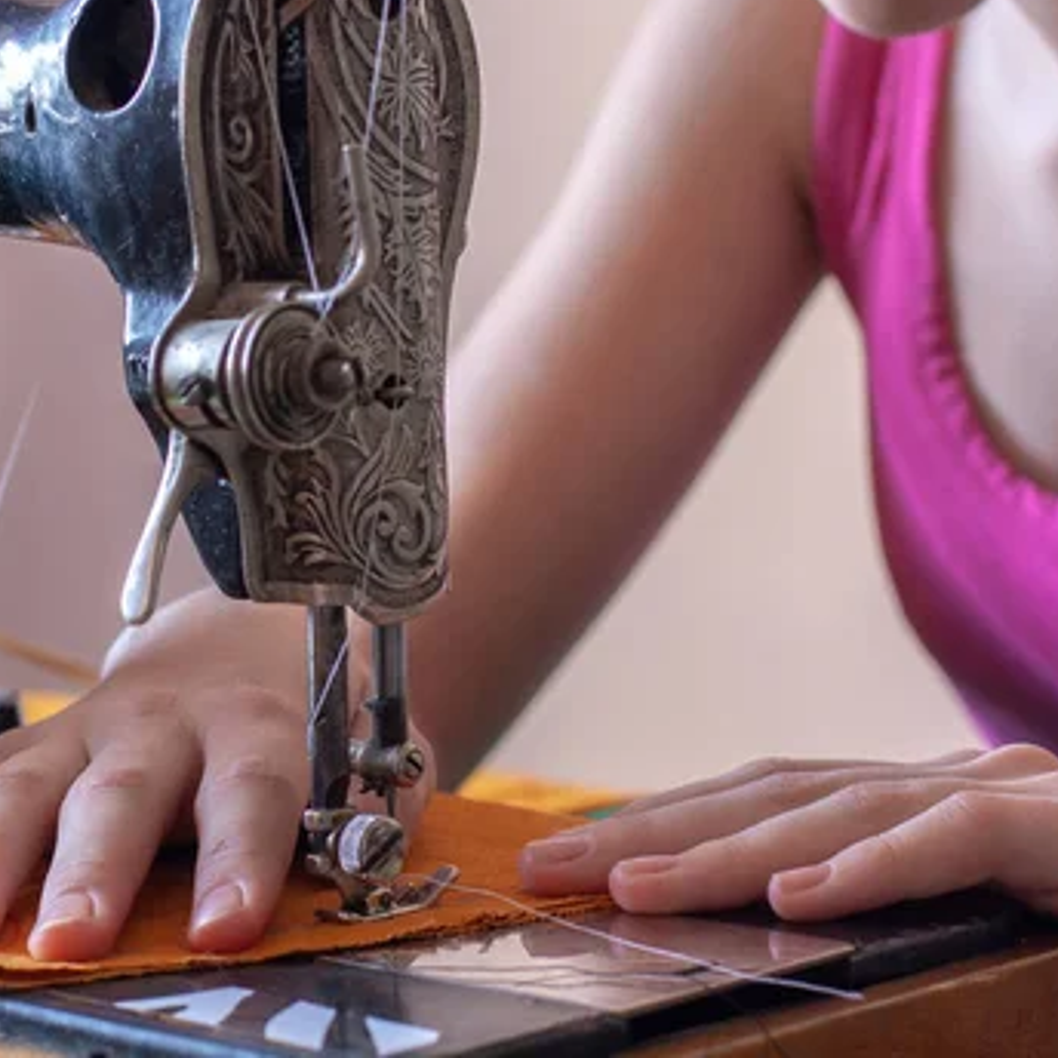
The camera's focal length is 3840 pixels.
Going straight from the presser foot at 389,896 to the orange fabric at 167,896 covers 4.2 cm.
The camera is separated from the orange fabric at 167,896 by 67.6 cm.
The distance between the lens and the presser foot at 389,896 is 65.9 cm.
